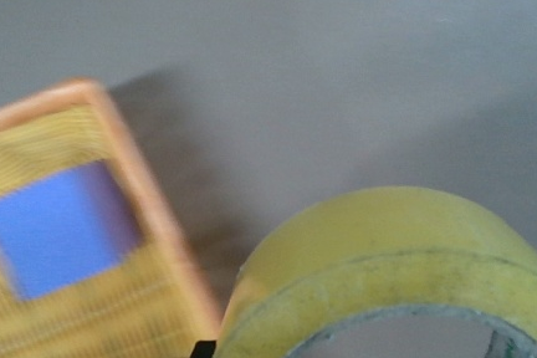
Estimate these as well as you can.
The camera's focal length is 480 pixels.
Give a pixel on the block, and its distance along the optical axis in m. It may not be in the frame, in which case answer "skip".
Answer: 60,226, 0.27 m
